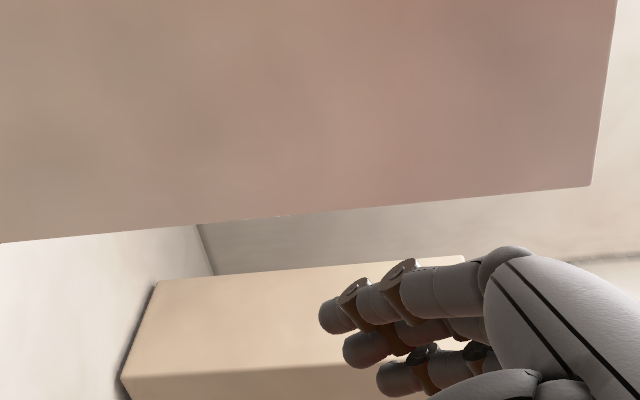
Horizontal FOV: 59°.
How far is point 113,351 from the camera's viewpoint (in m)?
1.93

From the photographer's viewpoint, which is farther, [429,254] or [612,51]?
[429,254]

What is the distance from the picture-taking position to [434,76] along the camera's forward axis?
762 mm

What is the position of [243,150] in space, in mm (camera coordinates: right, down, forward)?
(-113, -73, 844)

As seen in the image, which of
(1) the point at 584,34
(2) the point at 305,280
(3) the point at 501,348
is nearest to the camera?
(3) the point at 501,348

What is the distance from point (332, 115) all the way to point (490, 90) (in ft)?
0.71

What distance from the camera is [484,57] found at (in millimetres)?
744

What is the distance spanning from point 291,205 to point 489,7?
1.326 feet

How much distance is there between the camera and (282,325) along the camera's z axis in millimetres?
1969

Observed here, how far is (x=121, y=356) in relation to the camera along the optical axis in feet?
6.48

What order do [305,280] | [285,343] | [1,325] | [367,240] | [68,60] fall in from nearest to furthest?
[68,60] < [1,325] < [285,343] < [305,280] < [367,240]

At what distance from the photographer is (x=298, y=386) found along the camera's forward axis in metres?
1.87

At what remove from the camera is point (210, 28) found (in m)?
0.74

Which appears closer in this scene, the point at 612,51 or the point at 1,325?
the point at 1,325

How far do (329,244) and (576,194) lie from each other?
1.19 metres

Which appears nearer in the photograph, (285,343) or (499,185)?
(499,185)

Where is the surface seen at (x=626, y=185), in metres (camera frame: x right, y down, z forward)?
(1.388, -0.066, 2.585)

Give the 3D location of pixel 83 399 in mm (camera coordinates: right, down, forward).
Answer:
(-714, 602, 1723)

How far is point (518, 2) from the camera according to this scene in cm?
70.0

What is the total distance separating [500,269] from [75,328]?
71.67 inches

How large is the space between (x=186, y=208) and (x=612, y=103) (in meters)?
2.06

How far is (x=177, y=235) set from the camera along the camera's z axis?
2587 millimetres

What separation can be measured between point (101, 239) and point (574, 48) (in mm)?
1627
